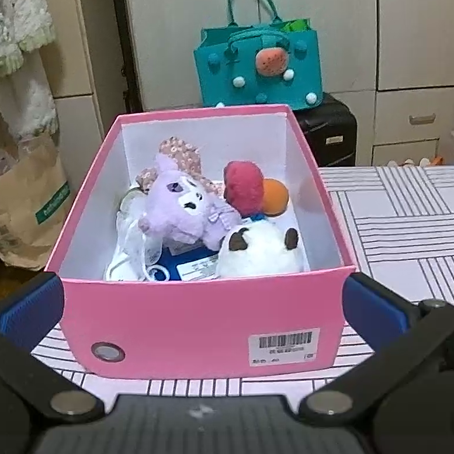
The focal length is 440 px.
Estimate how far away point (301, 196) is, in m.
0.431
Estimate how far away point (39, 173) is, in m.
1.175
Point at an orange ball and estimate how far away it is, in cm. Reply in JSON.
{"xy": [276, 197], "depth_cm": 46.9}
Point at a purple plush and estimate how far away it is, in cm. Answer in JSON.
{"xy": [182, 212], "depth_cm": 36.6}
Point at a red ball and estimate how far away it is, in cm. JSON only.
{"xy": [243, 179], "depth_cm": 44.2}
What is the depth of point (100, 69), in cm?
132.4
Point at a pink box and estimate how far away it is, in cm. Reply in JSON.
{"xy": [175, 329], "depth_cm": 27.2}
